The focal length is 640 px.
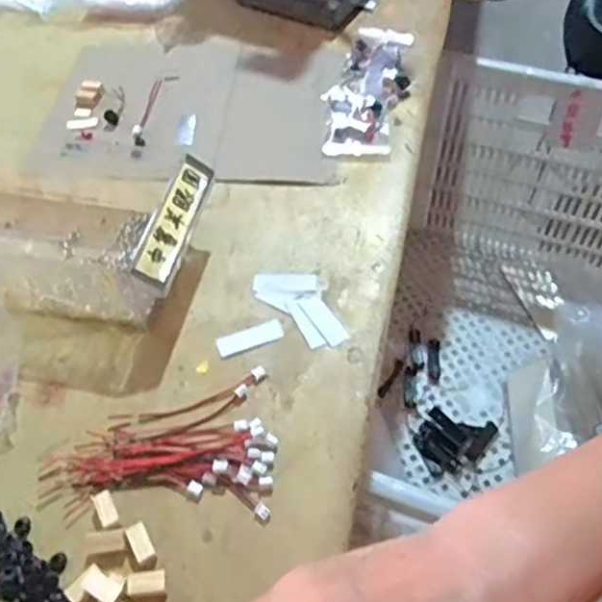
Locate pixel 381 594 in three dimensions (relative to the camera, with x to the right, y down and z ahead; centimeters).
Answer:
(2.6, 9.4, 20.5)

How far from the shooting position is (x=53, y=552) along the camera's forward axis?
366 millimetres

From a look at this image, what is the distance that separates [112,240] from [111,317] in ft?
0.273

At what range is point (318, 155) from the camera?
22.60 inches

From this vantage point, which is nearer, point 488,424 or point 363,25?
point 363,25

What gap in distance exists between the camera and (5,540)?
1.212ft

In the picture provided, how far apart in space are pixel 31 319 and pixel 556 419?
2.012 feet

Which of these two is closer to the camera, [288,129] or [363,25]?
[288,129]

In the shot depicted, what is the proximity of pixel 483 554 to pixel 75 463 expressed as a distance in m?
0.266

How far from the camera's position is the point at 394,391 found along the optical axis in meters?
0.879

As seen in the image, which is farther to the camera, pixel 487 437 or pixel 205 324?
pixel 487 437

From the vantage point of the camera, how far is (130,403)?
1.396 ft

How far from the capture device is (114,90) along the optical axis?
2.111 ft

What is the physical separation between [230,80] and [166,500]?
0.434 metres

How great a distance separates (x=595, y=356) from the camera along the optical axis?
742mm

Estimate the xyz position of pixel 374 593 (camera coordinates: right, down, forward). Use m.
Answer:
(0.024, 0.094, 0.205)

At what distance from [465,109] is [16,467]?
749 mm

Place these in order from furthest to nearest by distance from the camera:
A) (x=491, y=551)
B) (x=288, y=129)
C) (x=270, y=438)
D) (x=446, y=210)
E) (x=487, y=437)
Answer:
1. (x=446, y=210)
2. (x=487, y=437)
3. (x=288, y=129)
4. (x=270, y=438)
5. (x=491, y=551)

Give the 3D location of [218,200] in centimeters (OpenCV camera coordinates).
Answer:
(-7.0, -8.5, 54.4)

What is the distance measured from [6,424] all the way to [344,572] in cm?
28.9

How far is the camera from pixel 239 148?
1.921 ft

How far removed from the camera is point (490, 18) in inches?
84.98

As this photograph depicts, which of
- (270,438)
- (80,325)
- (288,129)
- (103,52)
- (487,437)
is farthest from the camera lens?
(487,437)
